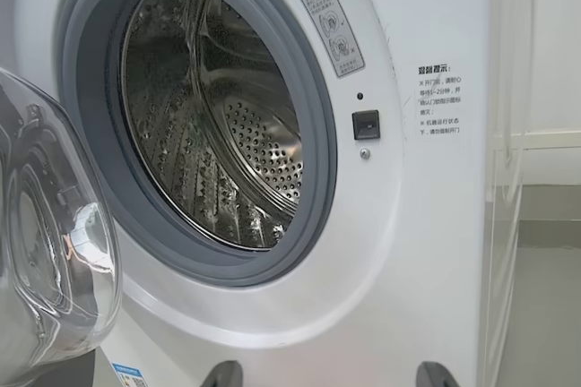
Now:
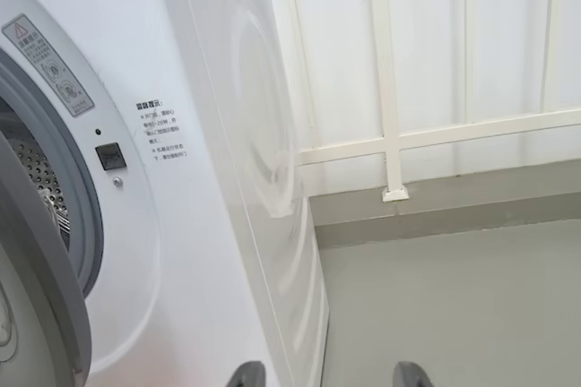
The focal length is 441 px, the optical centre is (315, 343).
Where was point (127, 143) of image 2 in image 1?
[391, 112]
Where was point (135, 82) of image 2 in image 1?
[425, 43]
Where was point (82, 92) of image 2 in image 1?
[356, 50]
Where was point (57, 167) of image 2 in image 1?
[305, 130]
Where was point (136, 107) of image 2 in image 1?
[418, 71]
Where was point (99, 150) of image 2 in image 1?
[355, 116]
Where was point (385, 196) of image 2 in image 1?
out of view
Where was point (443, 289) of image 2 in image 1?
out of view
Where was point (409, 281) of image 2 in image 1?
out of view
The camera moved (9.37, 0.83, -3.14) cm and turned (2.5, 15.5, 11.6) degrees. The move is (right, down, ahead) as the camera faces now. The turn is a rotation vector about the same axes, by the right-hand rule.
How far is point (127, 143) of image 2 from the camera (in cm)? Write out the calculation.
Same point in image 1: (391, 112)
Lens distortion: small
Corrected for the turn = (391, 112) rotated by (-2.5, -15.5, -11.6) degrees = (226, 137)
Shift in x = 226 - 127 = 99 px
Pixels from centre = 226 - 315 = -89 px
Depth = (focal length * move right - pixels from centre * move ahead) / shift = (441 * 9.37 - (-89) * (-3.14)) / 99 = (4132.17 - 279.46) / 99 = 3852.71 / 99 = 38.9 cm
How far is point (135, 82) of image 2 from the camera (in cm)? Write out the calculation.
Same point in image 1: (425, 43)
Lens distortion: too large to triangulate
Depth: about 34.5 cm
